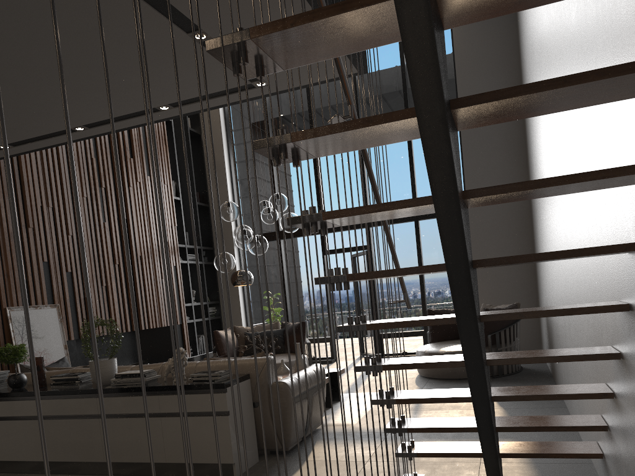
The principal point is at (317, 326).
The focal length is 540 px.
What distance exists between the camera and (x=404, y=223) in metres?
9.45

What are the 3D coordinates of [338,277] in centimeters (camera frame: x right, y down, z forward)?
(9, -20, 219)

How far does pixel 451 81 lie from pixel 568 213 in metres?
6.17

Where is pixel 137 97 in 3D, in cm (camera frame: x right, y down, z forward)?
(-117, -149, 352)

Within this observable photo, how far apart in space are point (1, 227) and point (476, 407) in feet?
18.0

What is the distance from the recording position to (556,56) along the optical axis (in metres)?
3.76

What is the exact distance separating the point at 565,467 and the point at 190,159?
8452 mm

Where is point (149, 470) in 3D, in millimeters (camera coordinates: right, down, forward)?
(-1289, 1110, 4170)

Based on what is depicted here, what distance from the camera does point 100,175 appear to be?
7347 millimetres

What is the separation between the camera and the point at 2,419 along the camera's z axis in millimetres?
4624

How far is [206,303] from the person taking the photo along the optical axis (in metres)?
10.0

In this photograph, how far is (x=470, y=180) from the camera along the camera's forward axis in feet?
28.8

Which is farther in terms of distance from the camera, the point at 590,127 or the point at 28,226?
the point at 28,226

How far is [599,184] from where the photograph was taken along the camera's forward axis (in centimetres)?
174

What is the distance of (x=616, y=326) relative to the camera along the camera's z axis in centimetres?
238

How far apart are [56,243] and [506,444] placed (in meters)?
5.64

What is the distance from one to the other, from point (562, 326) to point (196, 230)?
696 cm

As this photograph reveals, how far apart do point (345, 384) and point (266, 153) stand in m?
5.84

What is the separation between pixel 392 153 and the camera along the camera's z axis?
942 cm

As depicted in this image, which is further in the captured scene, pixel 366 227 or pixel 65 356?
pixel 65 356

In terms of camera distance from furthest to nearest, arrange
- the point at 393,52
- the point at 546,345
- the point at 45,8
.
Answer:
the point at 393,52 → the point at 546,345 → the point at 45,8

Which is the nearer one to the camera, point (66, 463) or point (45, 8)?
point (45, 8)

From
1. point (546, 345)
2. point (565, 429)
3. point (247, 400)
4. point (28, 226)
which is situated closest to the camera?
point (565, 429)
